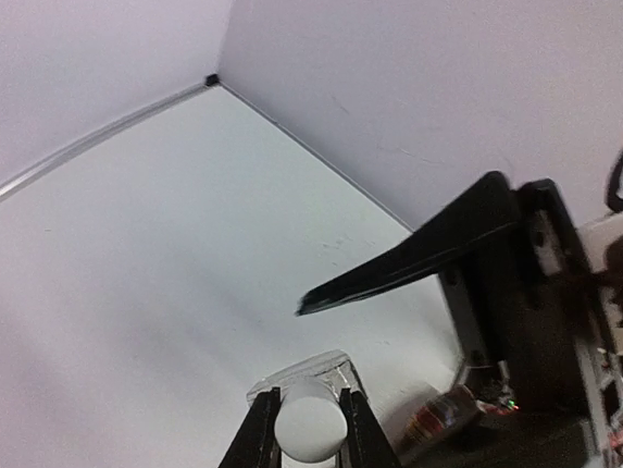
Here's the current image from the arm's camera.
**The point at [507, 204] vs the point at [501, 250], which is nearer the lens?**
the point at [507, 204]

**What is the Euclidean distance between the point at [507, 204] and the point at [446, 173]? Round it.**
~21 inches

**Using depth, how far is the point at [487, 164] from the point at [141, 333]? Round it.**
~23 inches

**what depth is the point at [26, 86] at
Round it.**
~16 inches

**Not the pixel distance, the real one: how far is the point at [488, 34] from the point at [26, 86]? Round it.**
~27 inches

